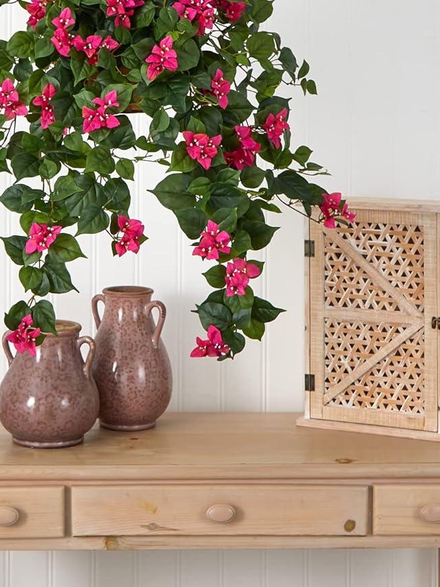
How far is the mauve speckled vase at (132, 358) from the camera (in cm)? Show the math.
Edges: (123, 285), (137, 430)
Real size ≈ 29.8 cm
Size in pixels = √((137 − 123)² + (430 − 285)²) = 146 px
Focal length ≈ 1040 px
Depth = focal length × real size ÷ size in pixels = 1040 × 29.8 ÷ 146 = 212.3 cm
